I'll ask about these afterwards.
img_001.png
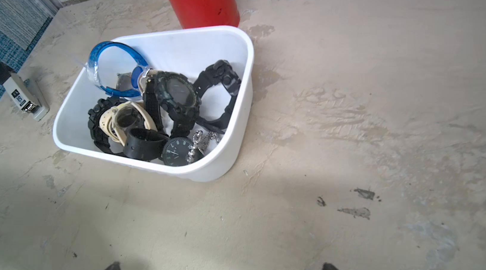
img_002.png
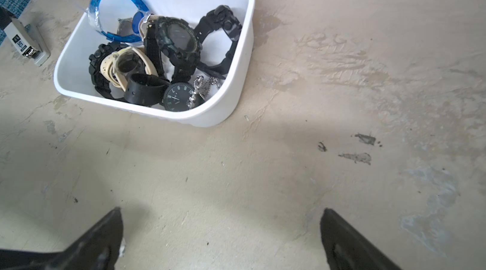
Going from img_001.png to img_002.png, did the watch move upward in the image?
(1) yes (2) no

1

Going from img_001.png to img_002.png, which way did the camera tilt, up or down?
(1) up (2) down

2

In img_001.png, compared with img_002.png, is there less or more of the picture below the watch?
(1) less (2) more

1

